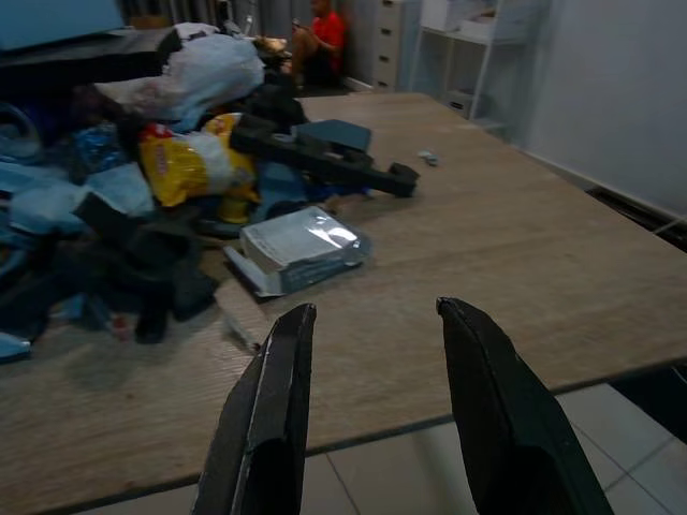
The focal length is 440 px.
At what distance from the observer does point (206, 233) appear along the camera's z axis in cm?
37.9

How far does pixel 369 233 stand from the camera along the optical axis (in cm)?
40.6

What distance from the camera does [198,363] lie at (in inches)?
10.60

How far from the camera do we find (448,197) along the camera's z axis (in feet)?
1.561

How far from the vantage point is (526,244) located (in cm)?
40.4

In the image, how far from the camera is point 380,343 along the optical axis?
289 mm

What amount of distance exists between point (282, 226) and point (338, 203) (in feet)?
0.316

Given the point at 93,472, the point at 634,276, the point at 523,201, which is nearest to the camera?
the point at 93,472

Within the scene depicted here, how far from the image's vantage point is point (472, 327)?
3.53 inches

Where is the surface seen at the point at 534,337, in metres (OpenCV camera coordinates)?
(0.131, 0.058, 0.300)

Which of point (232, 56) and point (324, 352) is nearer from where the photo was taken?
point (324, 352)

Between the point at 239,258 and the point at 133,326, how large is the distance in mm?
92

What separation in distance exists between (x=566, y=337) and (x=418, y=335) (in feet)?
0.336

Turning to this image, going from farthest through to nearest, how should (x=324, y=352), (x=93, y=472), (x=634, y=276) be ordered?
1. (x=634, y=276)
2. (x=324, y=352)
3. (x=93, y=472)

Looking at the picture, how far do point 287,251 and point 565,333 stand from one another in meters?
0.207

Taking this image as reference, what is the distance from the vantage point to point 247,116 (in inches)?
15.35

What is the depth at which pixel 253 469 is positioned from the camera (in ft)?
0.210

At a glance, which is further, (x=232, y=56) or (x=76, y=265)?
(x=232, y=56)

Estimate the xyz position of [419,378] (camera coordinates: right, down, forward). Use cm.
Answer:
(4.7, 7.6, 26.5)

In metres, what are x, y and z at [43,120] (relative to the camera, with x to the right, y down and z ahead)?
(-0.240, -0.106, 0.357)

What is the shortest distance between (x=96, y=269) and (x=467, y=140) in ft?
1.718

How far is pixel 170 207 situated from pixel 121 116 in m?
0.130

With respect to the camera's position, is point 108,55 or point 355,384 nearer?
point 355,384
